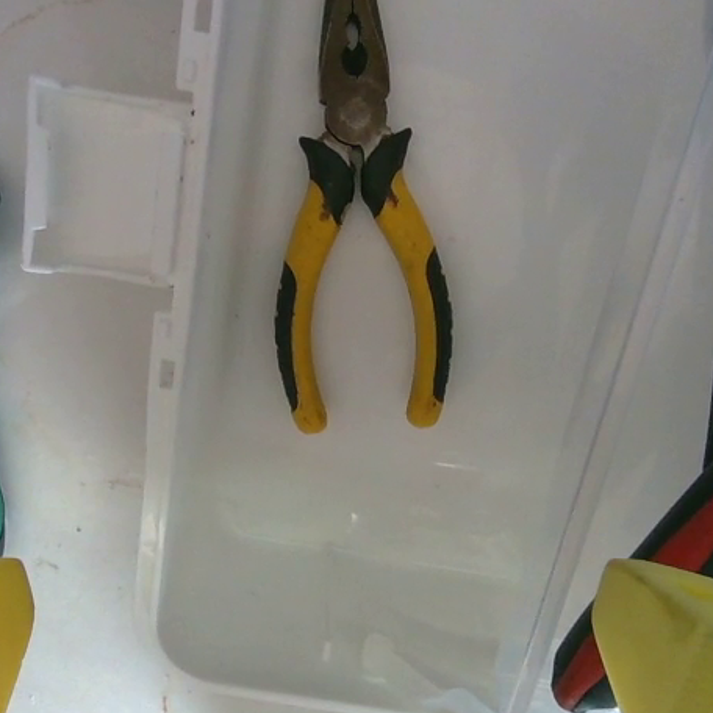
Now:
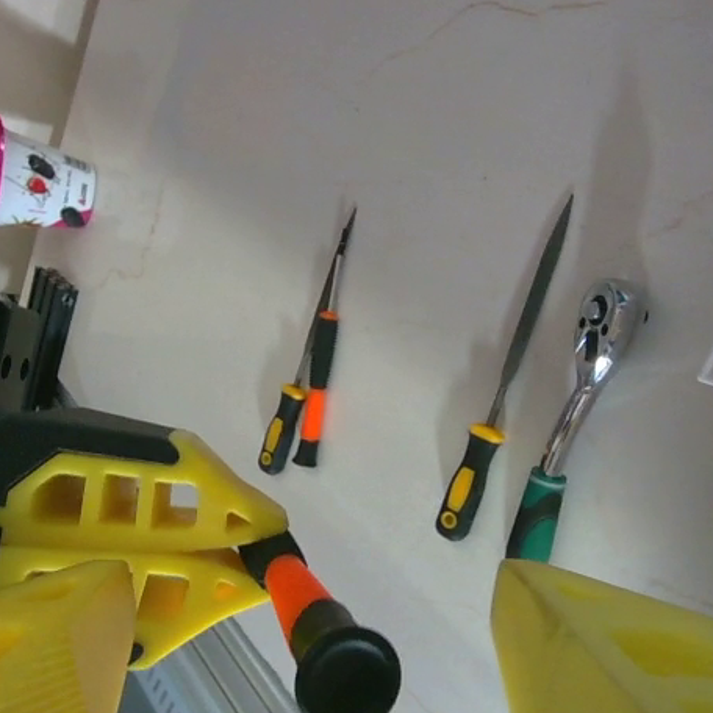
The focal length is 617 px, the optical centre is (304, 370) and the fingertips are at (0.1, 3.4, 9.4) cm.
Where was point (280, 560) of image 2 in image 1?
out of view
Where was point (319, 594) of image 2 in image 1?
out of view
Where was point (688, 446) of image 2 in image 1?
[91, 334]
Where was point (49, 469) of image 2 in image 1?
out of view
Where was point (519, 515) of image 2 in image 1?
out of view
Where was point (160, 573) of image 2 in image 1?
out of view
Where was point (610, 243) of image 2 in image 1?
out of view
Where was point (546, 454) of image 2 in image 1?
out of view
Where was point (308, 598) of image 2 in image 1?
out of view
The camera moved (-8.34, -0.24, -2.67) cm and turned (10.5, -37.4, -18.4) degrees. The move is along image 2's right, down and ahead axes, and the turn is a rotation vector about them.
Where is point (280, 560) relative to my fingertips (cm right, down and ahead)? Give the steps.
Same point in image 1: out of view, so can't triangulate
Depth by eye: about 13.4 cm
Right of the camera = (x - centre x) * depth / focal length = (280 - 304) * 13.4 / 617 = -0.5 cm
Down from the camera = (y - centre y) * depth / focal length = (560 - 370) * 13.4 / 617 = 4.1 cm
From the fingertips = (right, down, depth) - fingertips = (-0.5, 4.1, 13.4) - (0.1, 3.4, 9.4) = (-0.6, 0.7, 4.0) cm
Would closing now pinch that exact spot? no
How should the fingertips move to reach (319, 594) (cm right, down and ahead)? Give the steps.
Same point in image 1: out of view, so can't triangulate
Depth by eye: about 11.0 cm
Right of the camera = (x - centre x) * depth / focal length = (319 - 304) * 11.0 / 617 = 0.3 cm
Down from the camera = (y - centre y) * depth / focal length = (594 - 370) * 11.0 / 617 = 4.0 cm
From the fingertips = (right, down, depth) - fingertips = (0.3, 4.0, 11.0) - (0.1, 3.4, 9.4) = (0.2, 0.6, 1.6) cm
Would closing now pinch that exact spot? maybe
